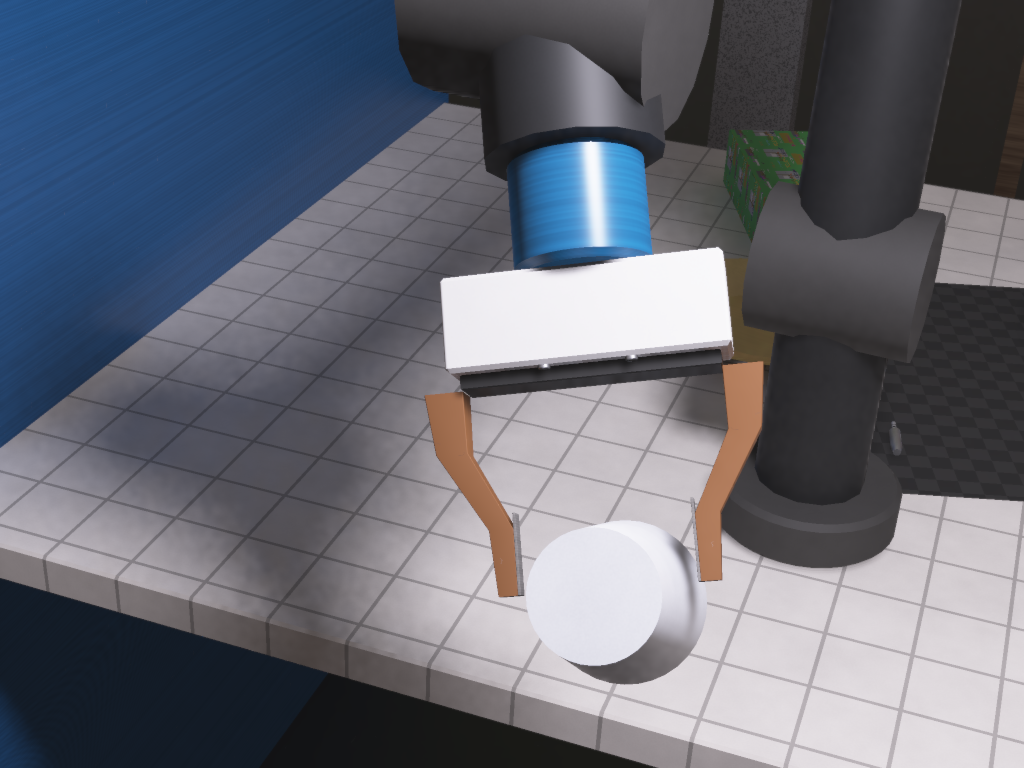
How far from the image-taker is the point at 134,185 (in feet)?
3.850

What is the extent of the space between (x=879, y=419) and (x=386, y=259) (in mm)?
473

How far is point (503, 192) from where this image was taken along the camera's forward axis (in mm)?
1536

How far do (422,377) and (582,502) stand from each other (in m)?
0.206

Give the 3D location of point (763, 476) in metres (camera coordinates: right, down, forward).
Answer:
(0.169, 0.062, 1.017)

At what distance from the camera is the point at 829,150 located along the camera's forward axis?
90.3 cm

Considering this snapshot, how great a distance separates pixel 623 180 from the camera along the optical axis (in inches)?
23.06

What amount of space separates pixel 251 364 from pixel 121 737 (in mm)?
383

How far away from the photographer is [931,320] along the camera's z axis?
52.20 inches

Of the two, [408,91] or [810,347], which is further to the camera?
[408,91]

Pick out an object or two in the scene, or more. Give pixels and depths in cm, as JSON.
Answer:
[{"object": "plug", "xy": [895, 439], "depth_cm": 113.0}]

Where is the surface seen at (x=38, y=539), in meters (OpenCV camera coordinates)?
(-0.308, 0.101, 0.987)

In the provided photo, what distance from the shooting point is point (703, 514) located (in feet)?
1.884

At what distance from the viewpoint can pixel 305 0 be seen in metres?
1.379

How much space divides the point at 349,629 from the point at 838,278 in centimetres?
36.4

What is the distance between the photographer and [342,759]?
5.486 ft

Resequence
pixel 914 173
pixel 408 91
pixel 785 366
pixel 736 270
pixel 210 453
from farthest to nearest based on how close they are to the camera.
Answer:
pixel 408 91 → pixel 736 270 → pixel 210 453 → pixel 785 366 → pixel 914 173

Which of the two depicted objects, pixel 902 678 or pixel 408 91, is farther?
pixel 408 91
